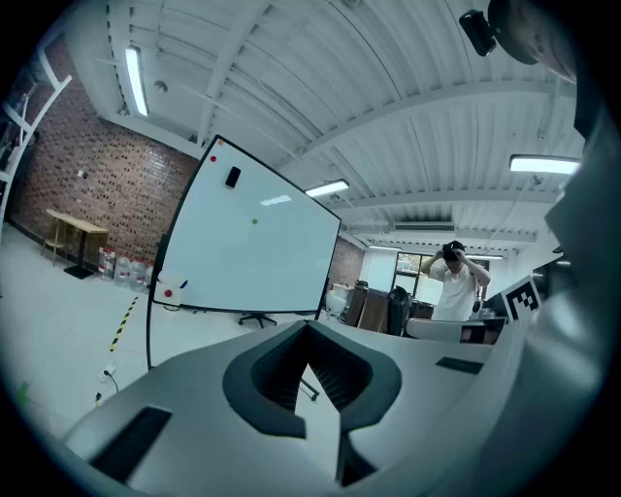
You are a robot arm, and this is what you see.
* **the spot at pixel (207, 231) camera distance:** 25.7 inches
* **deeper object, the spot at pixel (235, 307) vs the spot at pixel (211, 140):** The spot at pixel (211, 140)
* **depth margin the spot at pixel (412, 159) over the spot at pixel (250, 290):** 33.4 inches
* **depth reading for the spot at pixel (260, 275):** 34.8 inches
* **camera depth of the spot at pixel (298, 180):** 118.8 inches
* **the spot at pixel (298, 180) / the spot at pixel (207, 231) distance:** 108.4 inches
